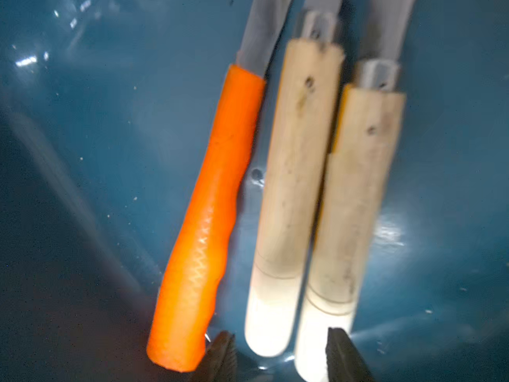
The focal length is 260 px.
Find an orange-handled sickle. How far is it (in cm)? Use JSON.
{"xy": [195, 269], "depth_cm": 12.0}
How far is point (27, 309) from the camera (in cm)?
11.2
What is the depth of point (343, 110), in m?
0.090
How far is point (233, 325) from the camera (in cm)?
15.5
